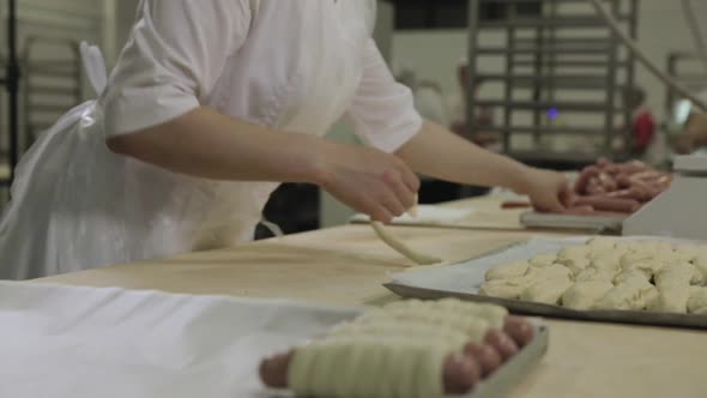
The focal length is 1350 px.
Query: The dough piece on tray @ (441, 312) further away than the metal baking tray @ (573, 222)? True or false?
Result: False
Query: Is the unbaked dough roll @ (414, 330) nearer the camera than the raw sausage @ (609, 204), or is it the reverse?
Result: The unbaked dough roll
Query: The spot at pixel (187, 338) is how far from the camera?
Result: Approximately 4.3 ft
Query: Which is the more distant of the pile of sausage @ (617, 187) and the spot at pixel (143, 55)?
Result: The pile of sausage @ (617, 187)
